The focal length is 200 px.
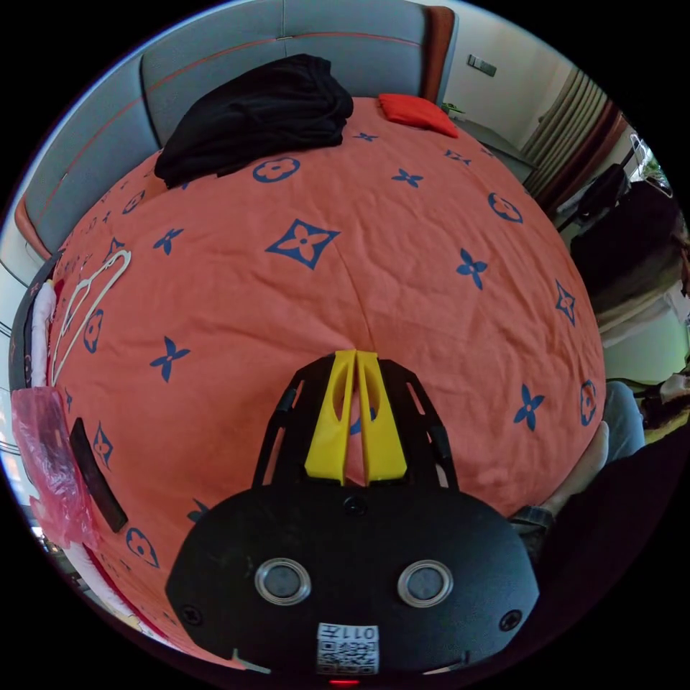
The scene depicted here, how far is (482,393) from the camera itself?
6.41 inches

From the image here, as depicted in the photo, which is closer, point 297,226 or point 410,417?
point 410,417

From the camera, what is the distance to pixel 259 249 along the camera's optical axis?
0.618 ft

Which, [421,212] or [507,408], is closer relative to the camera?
[507,408]

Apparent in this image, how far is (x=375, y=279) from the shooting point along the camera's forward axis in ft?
0.606

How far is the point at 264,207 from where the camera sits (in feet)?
0.666

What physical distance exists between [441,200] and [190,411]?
0.389 m

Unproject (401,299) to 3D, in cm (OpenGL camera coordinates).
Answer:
(5.0, 4.8, -18.1)

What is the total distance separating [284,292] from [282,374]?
0.075m

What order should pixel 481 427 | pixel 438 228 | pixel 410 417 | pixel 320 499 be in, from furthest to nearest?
1. pixel 438 228
2. pixel 481 427
3. pixel 410 417
4. pixel 320 499

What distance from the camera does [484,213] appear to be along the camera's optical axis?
0.717 ft

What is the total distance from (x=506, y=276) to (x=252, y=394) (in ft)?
1.009

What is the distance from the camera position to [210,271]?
0.591 ft

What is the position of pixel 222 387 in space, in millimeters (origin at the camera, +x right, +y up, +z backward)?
(-111, -32, -157)

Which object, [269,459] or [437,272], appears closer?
[269,459]

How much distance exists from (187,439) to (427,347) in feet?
0.775

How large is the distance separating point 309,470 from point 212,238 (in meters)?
0.264

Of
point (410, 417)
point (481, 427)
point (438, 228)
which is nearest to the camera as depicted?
point (410, 417)

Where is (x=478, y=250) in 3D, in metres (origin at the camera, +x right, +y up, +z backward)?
(0.160, 0.124, -0.200)

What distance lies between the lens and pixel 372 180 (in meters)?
0.220

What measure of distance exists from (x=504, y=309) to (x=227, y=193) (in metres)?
0.395

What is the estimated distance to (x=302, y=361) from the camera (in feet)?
0.546

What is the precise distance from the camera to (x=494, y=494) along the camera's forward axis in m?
0.142
